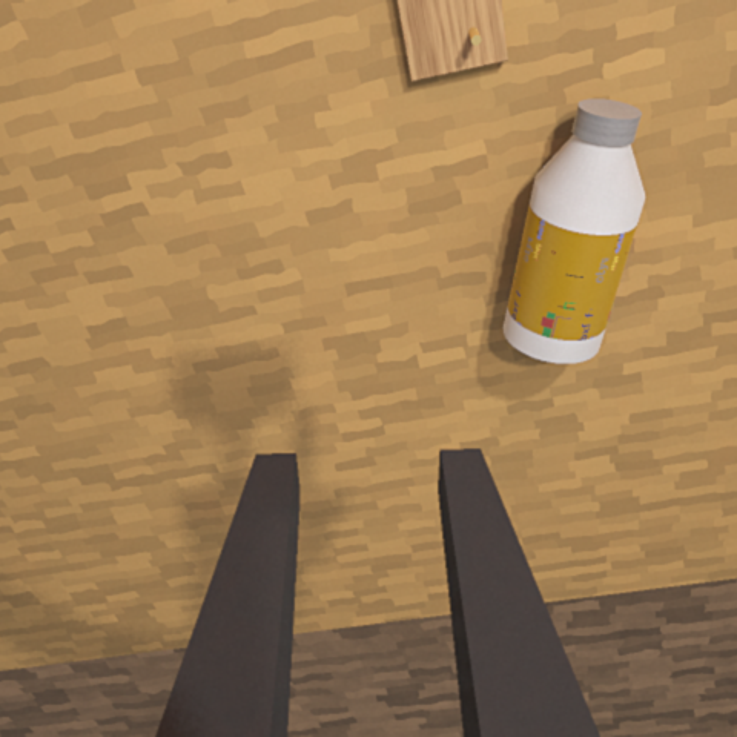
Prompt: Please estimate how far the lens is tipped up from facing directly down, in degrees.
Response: 36

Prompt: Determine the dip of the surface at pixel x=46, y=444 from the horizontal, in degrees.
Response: 0

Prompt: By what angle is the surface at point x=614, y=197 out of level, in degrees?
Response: 33

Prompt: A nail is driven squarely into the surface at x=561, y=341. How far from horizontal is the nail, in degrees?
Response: 85

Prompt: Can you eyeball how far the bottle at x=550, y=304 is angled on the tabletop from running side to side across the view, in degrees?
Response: 85

